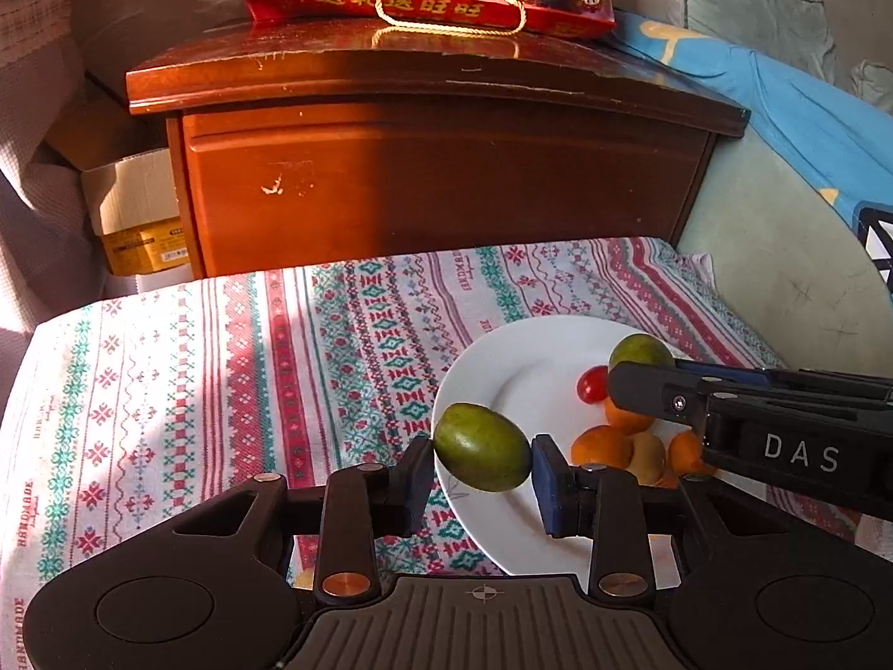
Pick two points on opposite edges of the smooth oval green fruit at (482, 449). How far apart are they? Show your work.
Physical size ≈ 2.3 cm
Opposite edges: (462, 481), (503, 416)
Size in pixels = √((503 - 462)² + (481 - 416)²) = 77 px
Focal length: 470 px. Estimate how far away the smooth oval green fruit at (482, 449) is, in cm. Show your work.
Depth = focal length · physical size / size in pixels = 470 · 2.3 / 77 = 14.0 cm
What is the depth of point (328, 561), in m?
0.065
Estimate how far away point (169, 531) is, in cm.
6.4
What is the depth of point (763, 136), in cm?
34.8
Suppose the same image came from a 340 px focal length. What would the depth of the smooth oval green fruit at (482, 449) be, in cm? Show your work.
Depth = focal length · physical size / size in pixels = 340 · 2.3 / 77 = 10.2 cm
